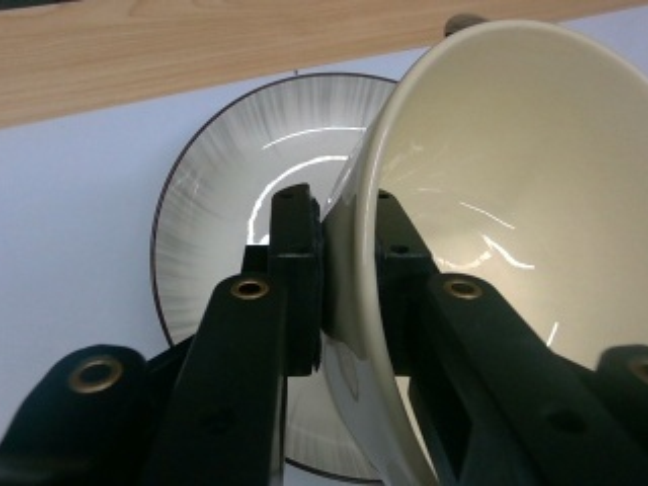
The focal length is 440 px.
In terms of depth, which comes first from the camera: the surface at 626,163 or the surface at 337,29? The surface at 626,163.
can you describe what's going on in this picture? a black gripper is holding a cream bowl by its rim, with the bowl tilted so its shiny inside shows. behind it is a pale plate with a dark rim, resting on a white surface. a strip of light wood runs along the top.
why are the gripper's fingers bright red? they aren't, they're black
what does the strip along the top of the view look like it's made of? light wood, or a wood-look laminate
